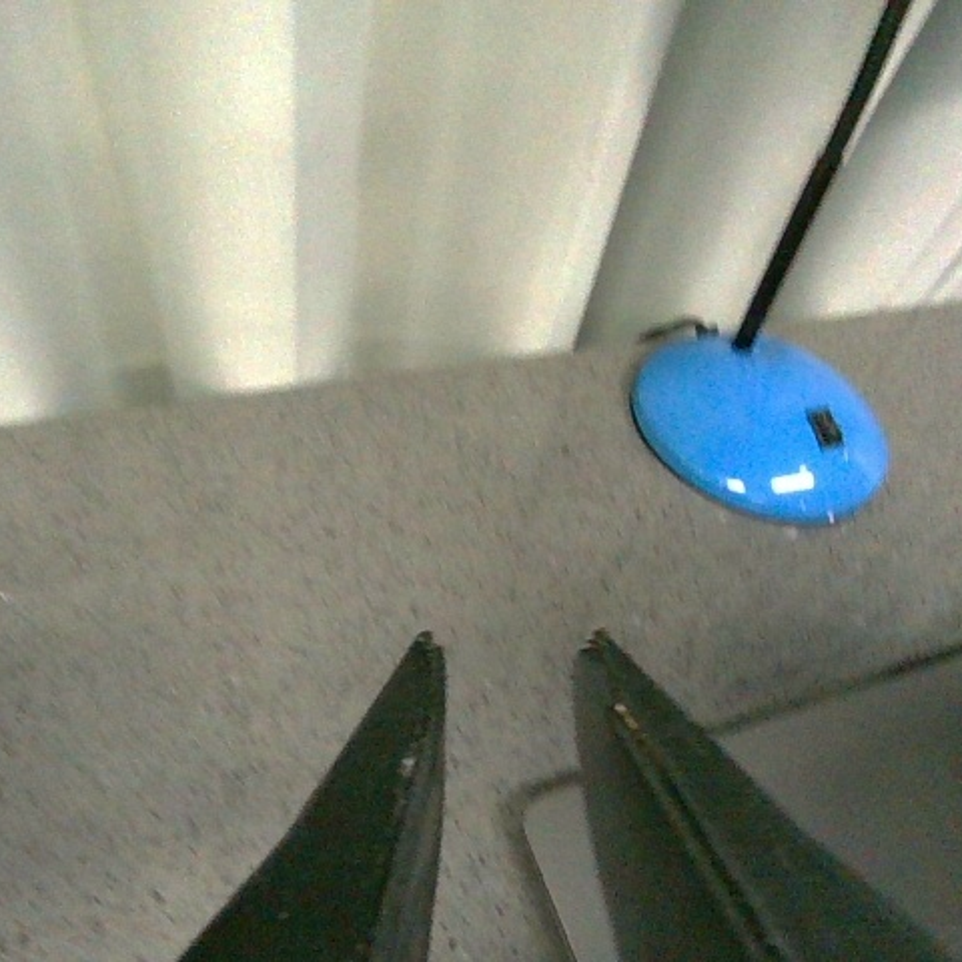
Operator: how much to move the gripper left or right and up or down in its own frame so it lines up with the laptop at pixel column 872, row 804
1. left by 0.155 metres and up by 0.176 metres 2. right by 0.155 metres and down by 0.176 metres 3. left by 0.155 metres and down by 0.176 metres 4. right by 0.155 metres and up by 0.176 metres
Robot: 2
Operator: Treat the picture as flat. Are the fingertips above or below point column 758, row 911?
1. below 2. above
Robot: 2
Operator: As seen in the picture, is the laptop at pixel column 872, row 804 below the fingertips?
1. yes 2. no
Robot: 1
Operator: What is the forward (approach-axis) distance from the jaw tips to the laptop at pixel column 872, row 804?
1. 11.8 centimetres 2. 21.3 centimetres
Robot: 1
